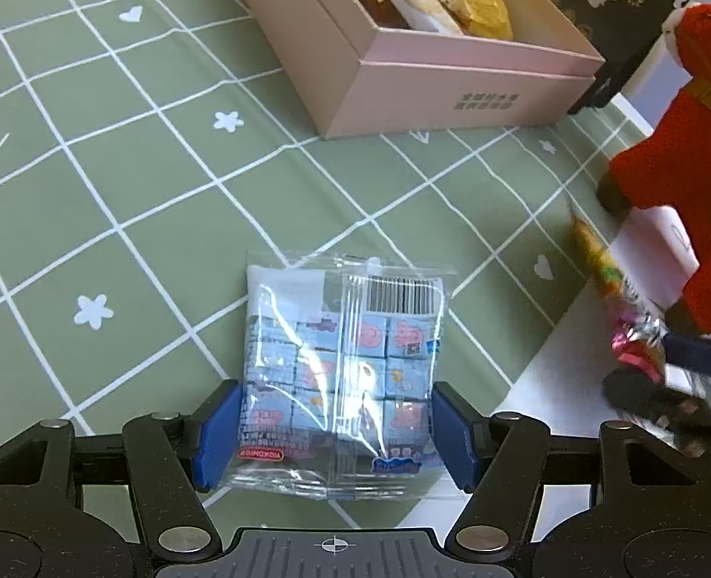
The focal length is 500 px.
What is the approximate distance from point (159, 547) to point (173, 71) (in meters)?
0.227

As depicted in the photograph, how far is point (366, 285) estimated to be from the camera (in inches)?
6.26

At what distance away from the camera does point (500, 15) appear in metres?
0.302

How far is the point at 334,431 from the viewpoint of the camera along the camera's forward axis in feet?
0.479

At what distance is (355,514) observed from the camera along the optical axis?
0.502 ft

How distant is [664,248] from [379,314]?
0.280 m

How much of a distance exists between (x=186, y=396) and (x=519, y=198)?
208 mm

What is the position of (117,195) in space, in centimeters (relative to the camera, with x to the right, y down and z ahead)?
(-9.3, -3.6, 18.0)

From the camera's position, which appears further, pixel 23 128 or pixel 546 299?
pixel 546 299

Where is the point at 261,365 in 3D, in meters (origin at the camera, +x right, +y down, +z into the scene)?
(-0.028, 0.023, 0.147)

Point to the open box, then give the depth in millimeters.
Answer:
[466, 89], 248 millimeters

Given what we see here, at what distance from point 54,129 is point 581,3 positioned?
1.197 feet

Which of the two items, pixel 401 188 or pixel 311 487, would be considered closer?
pixel 311 487

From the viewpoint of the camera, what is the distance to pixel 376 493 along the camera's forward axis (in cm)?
15.3

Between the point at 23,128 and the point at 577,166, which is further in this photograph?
the point at 577,166

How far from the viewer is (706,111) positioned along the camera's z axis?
9.62 inches

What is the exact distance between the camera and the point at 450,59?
220mm

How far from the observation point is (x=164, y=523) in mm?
64
